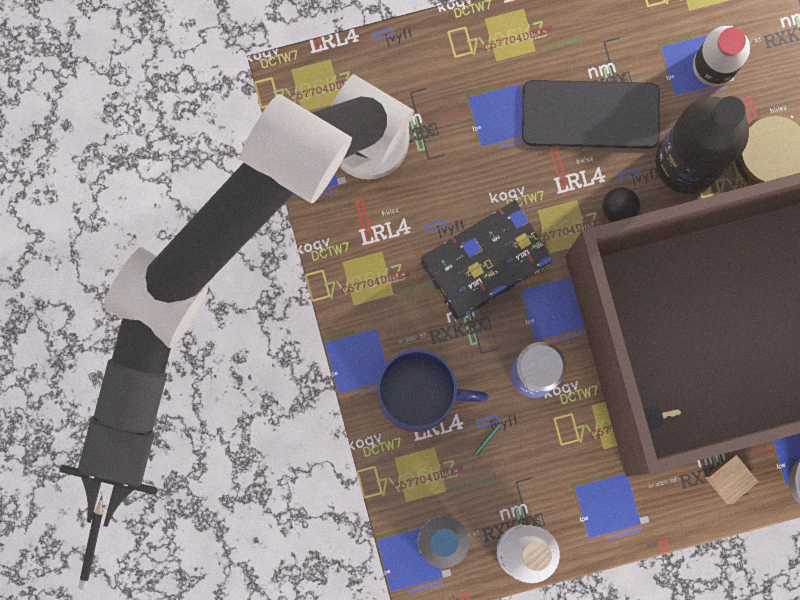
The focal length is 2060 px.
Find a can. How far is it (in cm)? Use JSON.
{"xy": [538, 369], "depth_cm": 220.7}
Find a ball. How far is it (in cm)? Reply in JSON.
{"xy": [620, 204], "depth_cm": 231.7}
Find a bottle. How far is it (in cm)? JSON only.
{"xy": [443, 542], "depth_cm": 220.7}
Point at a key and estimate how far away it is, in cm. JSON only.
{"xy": [657, 416], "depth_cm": 233.0}
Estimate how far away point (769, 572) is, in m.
2.959
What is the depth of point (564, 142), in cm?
236.0
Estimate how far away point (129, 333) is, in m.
2.004
